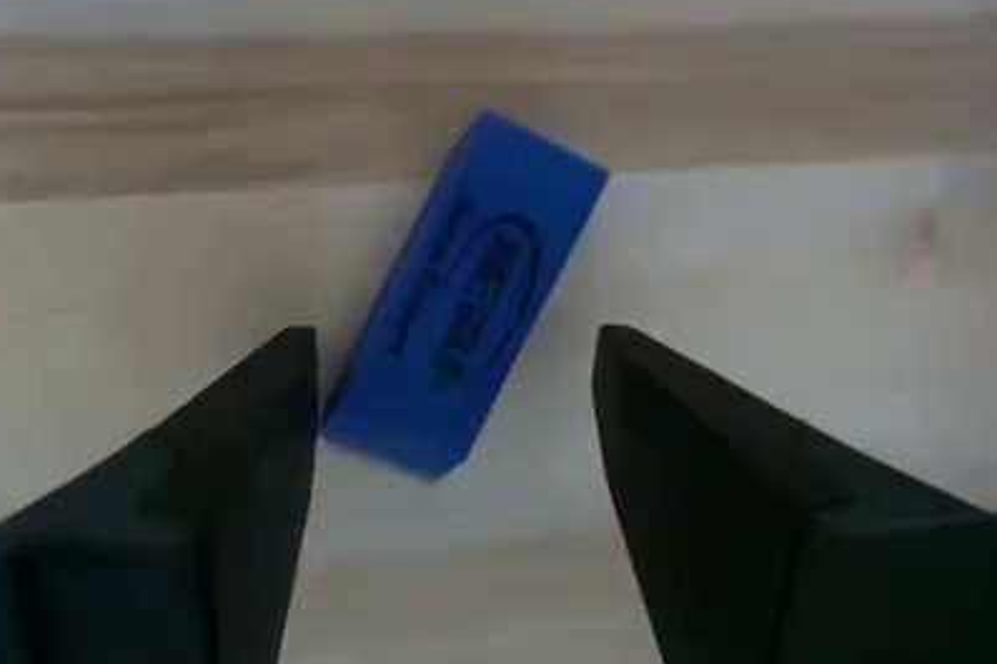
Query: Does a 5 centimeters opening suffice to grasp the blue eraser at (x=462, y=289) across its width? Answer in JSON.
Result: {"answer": true}
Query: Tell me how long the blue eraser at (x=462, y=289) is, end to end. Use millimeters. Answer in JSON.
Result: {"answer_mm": 47}
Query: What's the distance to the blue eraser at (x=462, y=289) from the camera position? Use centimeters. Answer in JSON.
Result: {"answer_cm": 10.3}
